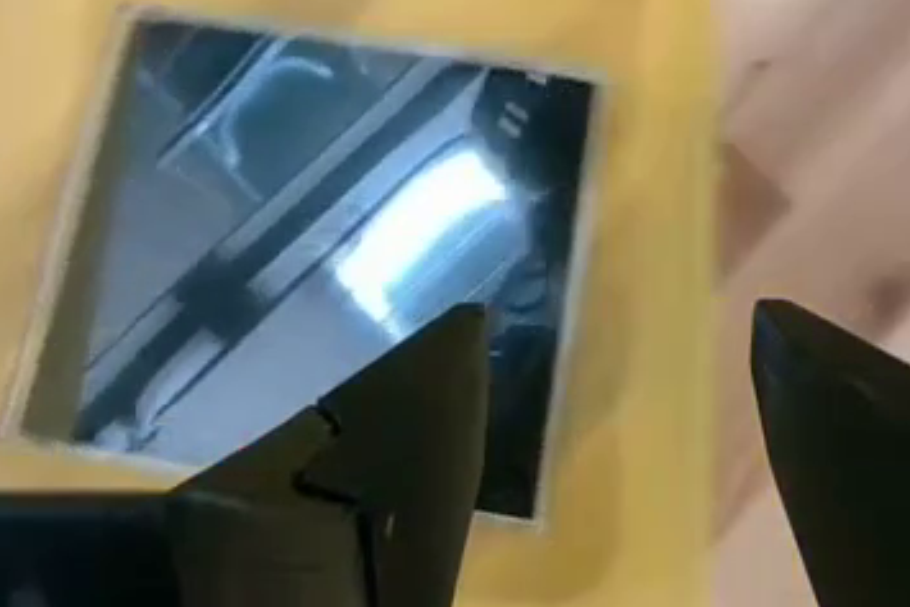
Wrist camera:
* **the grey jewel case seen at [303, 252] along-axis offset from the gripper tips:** 12 centimetres
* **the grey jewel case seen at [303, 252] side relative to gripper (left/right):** left
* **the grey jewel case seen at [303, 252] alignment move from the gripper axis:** 8 centimetres left / 4 centimetres down
